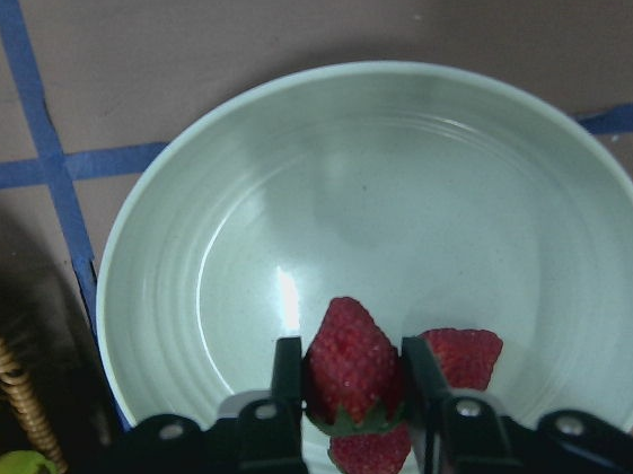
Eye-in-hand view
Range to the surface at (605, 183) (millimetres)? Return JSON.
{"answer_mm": 162}
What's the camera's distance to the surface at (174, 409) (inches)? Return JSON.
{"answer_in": 8.3}
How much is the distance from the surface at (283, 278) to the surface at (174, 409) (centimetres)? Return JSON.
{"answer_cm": 7.2}
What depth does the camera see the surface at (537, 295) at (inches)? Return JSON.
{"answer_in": 7.6}
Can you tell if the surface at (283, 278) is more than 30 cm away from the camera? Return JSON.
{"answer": false}
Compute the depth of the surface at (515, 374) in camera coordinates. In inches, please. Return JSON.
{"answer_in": 8.1}
